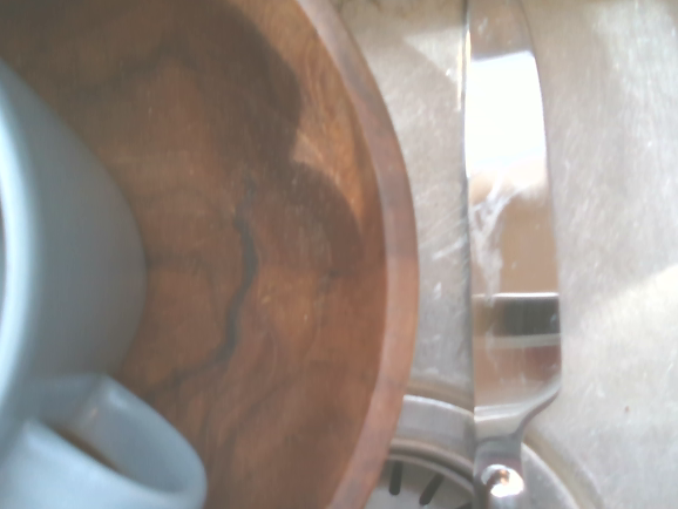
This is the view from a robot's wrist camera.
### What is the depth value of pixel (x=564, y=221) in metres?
0.182 m

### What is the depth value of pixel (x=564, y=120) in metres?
0.183 m

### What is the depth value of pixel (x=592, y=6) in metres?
0.183 m

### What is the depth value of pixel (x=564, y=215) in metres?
0.182 m

